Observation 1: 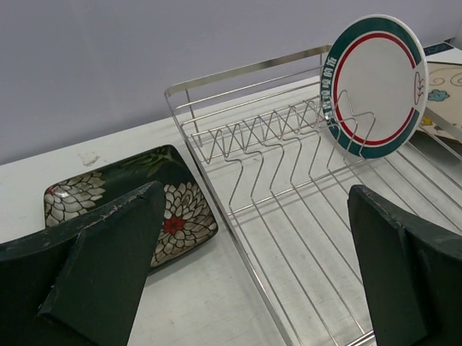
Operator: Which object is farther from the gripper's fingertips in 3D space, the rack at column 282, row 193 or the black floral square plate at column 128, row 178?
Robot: black floral square plate
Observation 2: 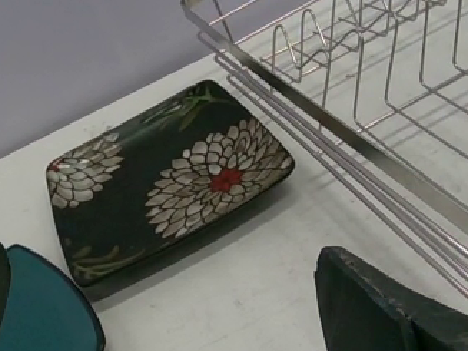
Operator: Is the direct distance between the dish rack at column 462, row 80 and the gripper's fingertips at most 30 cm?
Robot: nope
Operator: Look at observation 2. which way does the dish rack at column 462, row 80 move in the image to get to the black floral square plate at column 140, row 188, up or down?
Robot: down
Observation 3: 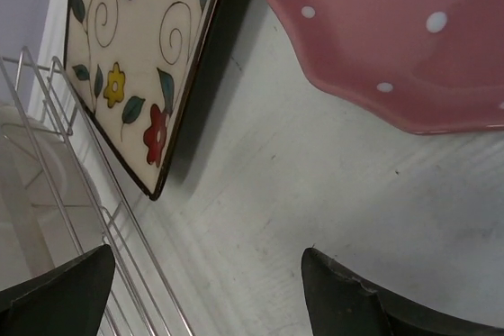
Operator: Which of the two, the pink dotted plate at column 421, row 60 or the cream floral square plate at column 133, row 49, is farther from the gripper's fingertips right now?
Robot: cream floral square plate
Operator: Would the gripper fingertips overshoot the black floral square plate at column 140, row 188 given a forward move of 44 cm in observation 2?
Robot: yep
